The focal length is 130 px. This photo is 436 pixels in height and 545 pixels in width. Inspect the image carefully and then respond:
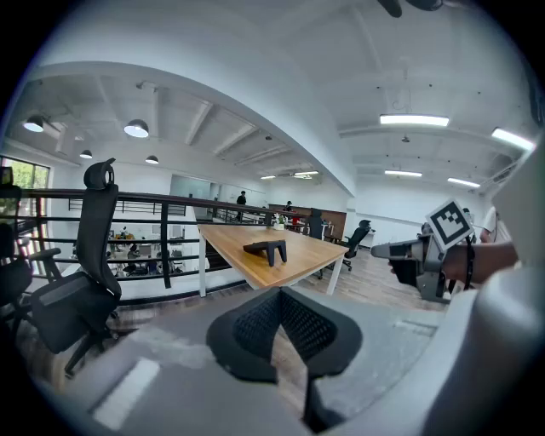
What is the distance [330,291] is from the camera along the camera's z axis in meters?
1.168

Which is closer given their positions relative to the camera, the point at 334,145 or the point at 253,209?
the point at 253,209

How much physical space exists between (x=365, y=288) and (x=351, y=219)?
144.24 inches

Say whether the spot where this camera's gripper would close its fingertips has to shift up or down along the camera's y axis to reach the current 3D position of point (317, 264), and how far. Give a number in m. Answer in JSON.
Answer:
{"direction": "down", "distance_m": 0.186}

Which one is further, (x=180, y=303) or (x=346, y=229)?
(x=346, y=229)

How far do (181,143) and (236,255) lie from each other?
22.219 feet

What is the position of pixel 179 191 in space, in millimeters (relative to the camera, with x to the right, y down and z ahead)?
(-4487, -1332, 5194)

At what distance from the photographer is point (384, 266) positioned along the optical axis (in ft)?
9.911

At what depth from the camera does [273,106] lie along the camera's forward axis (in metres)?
1.523

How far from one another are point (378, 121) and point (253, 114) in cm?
305.0

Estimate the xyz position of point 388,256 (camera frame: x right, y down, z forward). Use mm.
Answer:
(204, 67, 181)

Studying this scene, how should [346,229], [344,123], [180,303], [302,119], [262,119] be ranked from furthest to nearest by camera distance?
[346,229]
[344,123]
[302,119]
[262,119]
[180,303]

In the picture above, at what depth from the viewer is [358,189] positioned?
4.785 m

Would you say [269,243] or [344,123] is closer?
[269,243]

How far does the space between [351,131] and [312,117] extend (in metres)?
1.494

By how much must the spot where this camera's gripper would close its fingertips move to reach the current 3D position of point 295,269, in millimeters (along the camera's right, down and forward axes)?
(88, 171, 438)

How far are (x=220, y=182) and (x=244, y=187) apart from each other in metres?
1.273

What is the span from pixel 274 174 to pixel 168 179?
5123mm

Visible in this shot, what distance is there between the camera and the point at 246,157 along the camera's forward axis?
19.258ft

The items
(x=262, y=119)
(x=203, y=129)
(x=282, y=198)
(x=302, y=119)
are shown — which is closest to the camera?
(x=262, y=119)

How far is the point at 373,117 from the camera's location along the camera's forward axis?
2090mm

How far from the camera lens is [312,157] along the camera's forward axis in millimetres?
2452

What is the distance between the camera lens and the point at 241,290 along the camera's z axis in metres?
1.453

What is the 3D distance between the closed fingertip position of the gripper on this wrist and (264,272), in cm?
40.2

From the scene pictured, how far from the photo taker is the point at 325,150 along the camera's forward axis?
2700 mm

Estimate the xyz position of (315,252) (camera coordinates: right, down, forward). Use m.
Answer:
(0.284, 0.230, 0.852)

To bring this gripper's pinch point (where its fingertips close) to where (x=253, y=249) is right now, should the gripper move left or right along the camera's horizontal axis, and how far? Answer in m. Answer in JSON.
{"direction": "left", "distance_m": 0.112}
